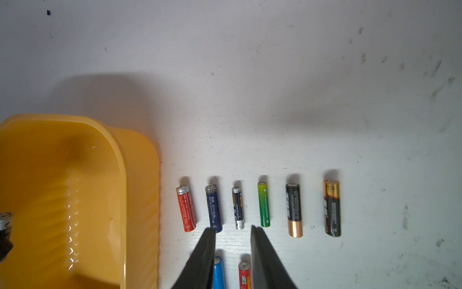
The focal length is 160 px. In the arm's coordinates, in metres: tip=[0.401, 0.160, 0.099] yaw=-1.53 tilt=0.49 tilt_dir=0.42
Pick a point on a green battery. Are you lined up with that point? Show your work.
Green battery: pixel (262, 185)
Spot straight below the gripper: (245, 191)
Offset right in the picture ≈ 0.017 m
Offset up in the picture ≈ 0.009 m
Picture right, in the arm's axes = (cos(yaw), sin(yaw)) = (cos(-1.53), sin(-1.53)) = (0.041, -0.999)
Picture up, in the arm's axes = (-sin(yaw), cos(yaw)) = (0.999, 0.041)
Move = offset right * picture right + offset up * picture up = 0.017 * (0.041, -0.999) + 0.009 * (0.999, 0.041) = (0.010, -0.017) m
Goal = tip + move = (0.401, 0.160) + (0.010, -0.017) = (0.411, 0.143) m
Distance to move = sqrt(0.010^2 + (-0.017)^2) = 0.01972 m
Lined up (within 0.02 m)? 0.01972 < 0.02, so yes
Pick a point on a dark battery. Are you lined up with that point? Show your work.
Dark battery: pixel (210, 189)
Spot straight below the gripper: (245, 191)
Offset right in the picture ≈ -0.037 m
Offset up in the picture ≈ 0.004 m
Picture right, in the arm's axes = (cos(yaw), sin(yaw)) = (cos(-1.53), sin(-1.53)) = (0.041, -0.999)
Picture up, in the arm's axes = (-sin(yaw), cos(yaw)) = (0.999, 0.041)
Move = offset right * picture right + offset up * picture up = -0.037 * (0.041, -0.999) + 0.004 * (0.999, 0.041) = (0.002, 0.037) m
Goal = tip + move = (0.401, 0.160) + (0.002, 0.037) = (0.403, 0.197) m
Distance to move = sqrt(0.002^2 + 0.037^2) = 0.037 m
Lined up (within 0.02 m)? 0.037 >= 0.02, so no
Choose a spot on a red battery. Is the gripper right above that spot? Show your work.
Red battery: pixel (186, 208)
Spot straight below the gripper: (245, 191)
Offset right in the picture ≈ -0.066 m
Offset up in the picture ≈ -0.019 m
Picture right, in the arm's axes = (cos(yaw), sin(yaw)) = (cos(-1.53), sin(-1.53)) = (0.041, -0.999)
Picture up, in the arm's axes = (-sin(yaw), cos(yaw)) = (0.999, 0.041)
Move = offset right * picture right + offset up * picture up = -0.066 * (0.041, -0.999) + (-0.019) * (0.999, 0.041) = (-0.022, 0.065) m
Goal = tip + move = (0.401, 0.160) + (-0.022, 0.065) = (0.379, 0.225) m
Distance to move = sqrt((-0.022)^2 + 0.065^2) = 0.069 m
Lined up (within 0.02 m)? 0.069 >= 0.02, so no
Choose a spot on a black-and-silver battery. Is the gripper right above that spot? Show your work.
Black-and-silver battery: pixel (236, 190)
Spot straight below the gripper: (245, 191)
Offset right in the picture ≈ -0.010 m
Offset up in the picture ≈ 0.002 m
Picture right, in the arm's axes = (cos(yaw), sin(yaw)) = (cos(-1.53), sin(-1.53)) = (0.041, -0.999)
Picture up, in the arm's axes = (-sin(yaw), cos(yaw)) = (0.999, 0.041)
Move = offset right * picture right + offset up * picture up = -0.010 * (0.041, -0.999) + 0.002 * (0.999, 0.041) = (0.002, 0.010) m
Goal = tip + move = (0.401, 0.160) + (0.002, 0.010) = (0.403, 0.170) m
Distance to move = sqrt(0.002^2 + 0.010^2) = 0.010 m
Lined up (within 0.02 m)? 0.010 < 0.02, so yes
